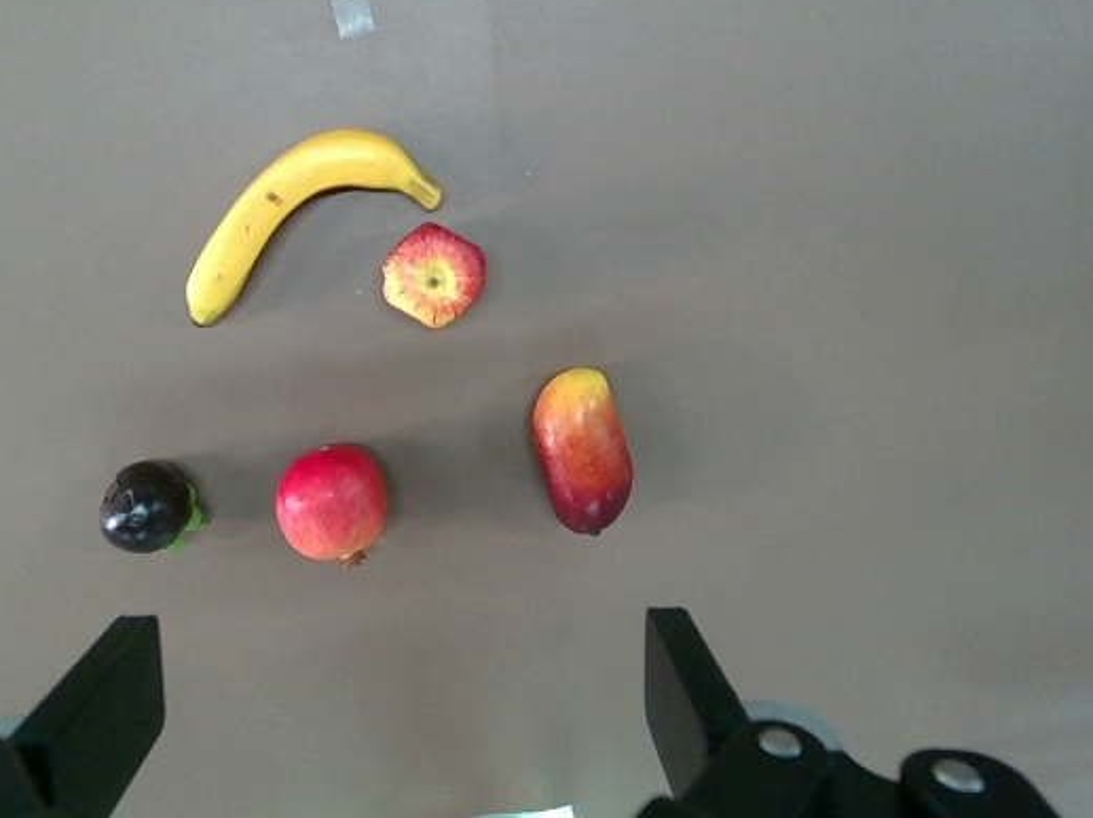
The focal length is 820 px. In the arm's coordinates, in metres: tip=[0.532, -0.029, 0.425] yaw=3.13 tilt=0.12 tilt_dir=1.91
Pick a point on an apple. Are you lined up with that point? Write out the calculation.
Apple: at (434, 275)
Spot straight below the gripper: (420, 300)
Error right in the picture ≈ 0.010 m
Error up in the picture ≈ 0.015 m
Picture right, in the arm's axes = (cos(yaw), sin(yaw)) = (cos(3.13), sin(3.13)) = (-1.000, 0.012)
Picture up, in the arm's axes = (-sin(yaw), cos(yaw)) = (-0.012, -1.000)
Move = error right * picture right + error up * picture up = 0.010 * (-1.000, 0.012) + 0.015 * (-0.012, -1.000) = (-0.010, -0.015) m
Target = tip + move = (0.532, -0.029) + (-0.010, -0.015) = (0.522, -0.044) m
Length of the move = sqrt((-0.010)^2 + (-0.015)^2) = 0.018 m
Lined up (within 0.02 m)? 0.018 < 0.02, so yes
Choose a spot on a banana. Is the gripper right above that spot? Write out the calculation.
Banana: at (269, 199)
Spot straight below the gripper: (420, 300)
Error right in the picture ≈ -0.096 m
Error up in the picture ≈ 0.065 m
Picture right, in the arm's axes = (cos(yaw), sin(yaw)) = (cos(3.13), sin(3.13)) = (-1.000, 0.012)
Picture up, in the arm's axes = (-sin(yaw), cos(yaw)) = (-0.012, -1.000)
Move = error right * picture right + error up * picture up = -0.096 * (-1.000, 0.012) + 0.065 * (-0.012, -1.000) = (0.095, -0.066) m
Target = tip + move = (0.532, -0.029) + (0.095, -0.066) = (0.627, -0.095) m
Length of the move = sqrt(0.095^2 + (-0.066)^2) = 0.116 m
Lined up (within 0.02 m)? 0.116 >= 0.02, so no
